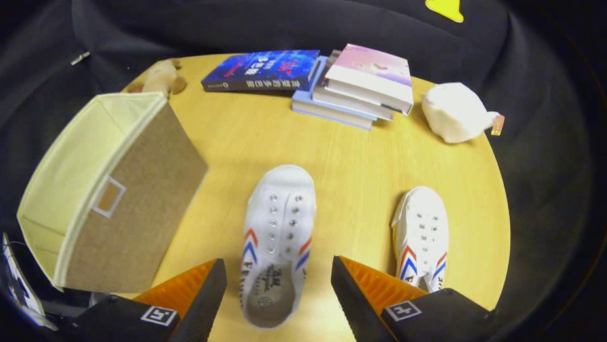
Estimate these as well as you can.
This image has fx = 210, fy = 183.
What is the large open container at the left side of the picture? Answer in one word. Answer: Box
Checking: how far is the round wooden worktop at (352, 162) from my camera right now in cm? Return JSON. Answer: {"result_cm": 36}
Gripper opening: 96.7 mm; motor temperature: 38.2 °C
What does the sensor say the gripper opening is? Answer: 96.7 mm
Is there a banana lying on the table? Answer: No, there is no banana on the table.
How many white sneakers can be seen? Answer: Two sneakers.
